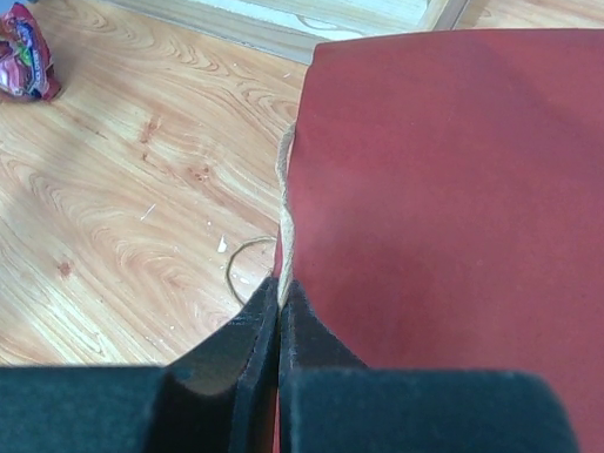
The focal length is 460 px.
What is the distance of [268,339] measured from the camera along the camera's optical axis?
0.308 ft

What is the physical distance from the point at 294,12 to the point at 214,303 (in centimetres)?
32.2

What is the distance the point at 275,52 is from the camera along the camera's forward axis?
0.484m

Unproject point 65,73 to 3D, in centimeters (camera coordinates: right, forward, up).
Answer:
(-29.3, 56.3, 19.0)

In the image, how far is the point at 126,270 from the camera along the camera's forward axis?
446 mm

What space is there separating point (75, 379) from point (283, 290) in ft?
0.321

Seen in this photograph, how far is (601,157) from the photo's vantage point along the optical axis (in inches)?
10.63

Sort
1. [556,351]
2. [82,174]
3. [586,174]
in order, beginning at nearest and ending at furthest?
[556,351]
[586,174]
[82,174]

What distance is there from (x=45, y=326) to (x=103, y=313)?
6.7cm

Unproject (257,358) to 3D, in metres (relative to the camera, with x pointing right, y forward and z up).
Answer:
(-0.008, 0.082, -0.024)

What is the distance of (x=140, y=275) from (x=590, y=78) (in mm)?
400

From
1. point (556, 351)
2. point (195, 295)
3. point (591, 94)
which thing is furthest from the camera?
point (195, 295)

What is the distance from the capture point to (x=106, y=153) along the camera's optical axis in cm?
50.2

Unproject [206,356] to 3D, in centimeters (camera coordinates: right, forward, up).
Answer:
(-1.7, 8.3, -2.4)

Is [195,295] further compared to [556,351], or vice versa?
[195,295]

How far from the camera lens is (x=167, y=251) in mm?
441

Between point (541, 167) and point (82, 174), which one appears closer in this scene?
point (541, 167)

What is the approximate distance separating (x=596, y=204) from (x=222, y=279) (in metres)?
0.294

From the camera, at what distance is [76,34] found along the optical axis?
0.581 metres

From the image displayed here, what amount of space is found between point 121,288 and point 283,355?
0.395 meters

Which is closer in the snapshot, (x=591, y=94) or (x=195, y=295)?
(x=591, y=94)

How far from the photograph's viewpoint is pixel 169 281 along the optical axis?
1.411ft

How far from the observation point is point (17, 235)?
496mm
